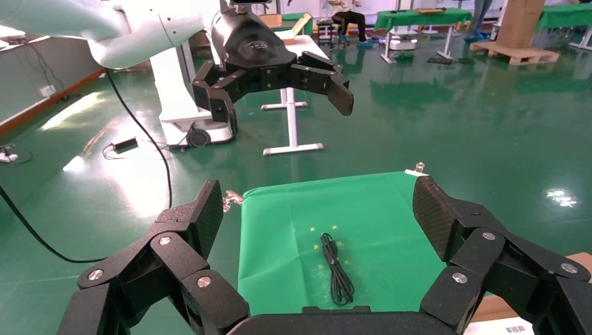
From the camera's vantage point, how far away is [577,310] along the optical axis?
7.6 cm

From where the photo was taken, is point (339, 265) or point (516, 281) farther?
point (339, 265)

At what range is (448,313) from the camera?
69 mm

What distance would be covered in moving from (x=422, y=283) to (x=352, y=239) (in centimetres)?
17.9

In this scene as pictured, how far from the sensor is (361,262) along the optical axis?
0.685 m

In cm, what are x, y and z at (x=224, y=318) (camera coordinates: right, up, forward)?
(-1.7, -3.4, 7.0)

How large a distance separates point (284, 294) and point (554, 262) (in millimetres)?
589

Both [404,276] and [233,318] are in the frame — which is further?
[404,276]

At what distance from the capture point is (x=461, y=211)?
115 mm

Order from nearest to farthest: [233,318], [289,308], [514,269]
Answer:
[233,318] < [514,269] < [289,308]

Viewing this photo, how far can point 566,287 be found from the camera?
0.079 m

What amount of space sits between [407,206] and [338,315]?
824mm

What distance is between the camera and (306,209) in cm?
83.6

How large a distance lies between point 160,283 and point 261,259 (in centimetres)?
62.5

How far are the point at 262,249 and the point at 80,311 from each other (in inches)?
26.21

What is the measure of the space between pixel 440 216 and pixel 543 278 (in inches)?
1.57

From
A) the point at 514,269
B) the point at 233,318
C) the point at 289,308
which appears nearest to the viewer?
the point at 233,318

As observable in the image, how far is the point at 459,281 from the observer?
0.078 metres

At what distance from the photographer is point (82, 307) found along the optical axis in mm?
75

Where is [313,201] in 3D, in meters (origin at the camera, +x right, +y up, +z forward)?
(0.045, -0.086, 0.861)

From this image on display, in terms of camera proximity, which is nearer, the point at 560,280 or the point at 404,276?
the point at 560,280

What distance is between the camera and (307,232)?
2.504 feet

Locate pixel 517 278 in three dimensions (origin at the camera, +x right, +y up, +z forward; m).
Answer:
(0.067, -0.033, 0.091)
